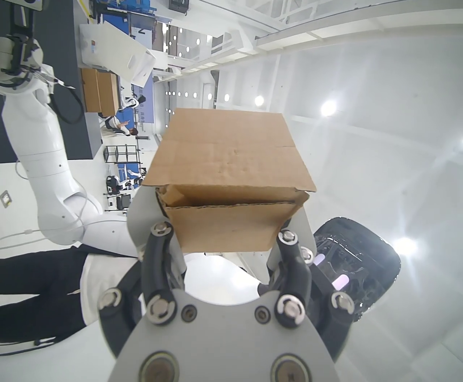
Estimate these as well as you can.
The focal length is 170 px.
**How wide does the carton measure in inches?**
Maybe 3.2 in.

